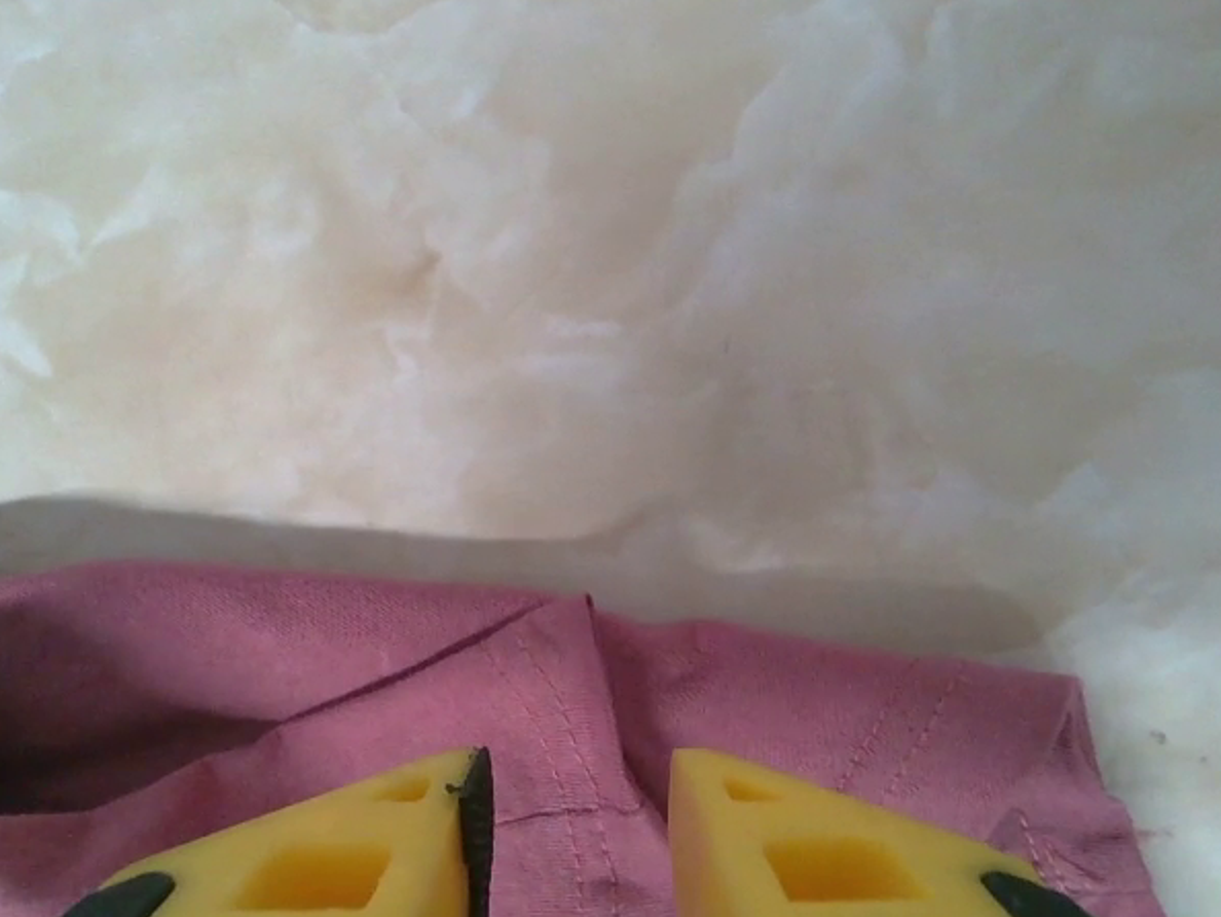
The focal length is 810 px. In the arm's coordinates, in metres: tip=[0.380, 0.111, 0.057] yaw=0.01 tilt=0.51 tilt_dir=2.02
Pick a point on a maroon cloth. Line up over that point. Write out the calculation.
Maroon cloth: pixel (118, 710)
Where the gripper would land: (631, 706)
Offset right in the image ≈ -0.094 m
Offset up in the image ≈ -0.005 m
Image right, in the arm's axes = (cos(yaw), sin(yaw)) = (cos(0.01), sin(0.01)) = (1.000, 0.010)
Image up, in the arm's axes = (-sin(yaw), cos(yaw)) = (-0.010, 1.000)
Move = offset right × image right + offset up × image up = -0.094 × (1.000, 0.010) + (-0.005) × (-0.010, 1.000) = (-0.094, -0.006) m
Goal = tip + move = (0.380, 0.111) + (-0.094, -0.006) = (0.286, 0.105) m
Distance to move = √((-0.094)² + (-0.006)²) = 0.094 m
Already lined up (within 0.02 m)? 0.094 ≥ 0.02, so no
